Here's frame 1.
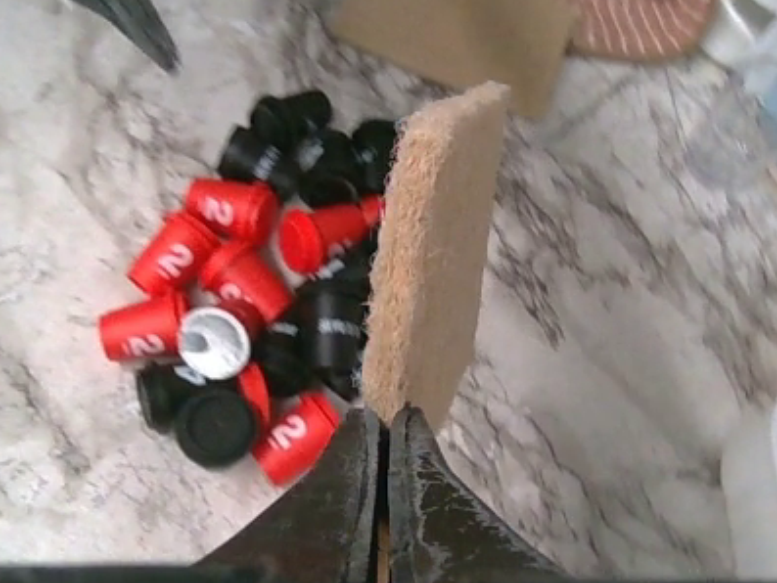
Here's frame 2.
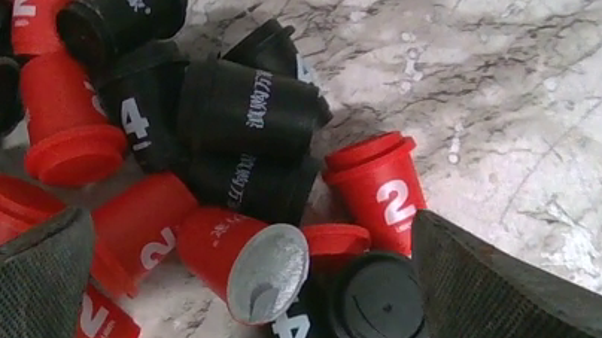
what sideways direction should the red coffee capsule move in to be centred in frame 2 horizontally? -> Right
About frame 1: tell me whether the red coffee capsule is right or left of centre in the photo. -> Left
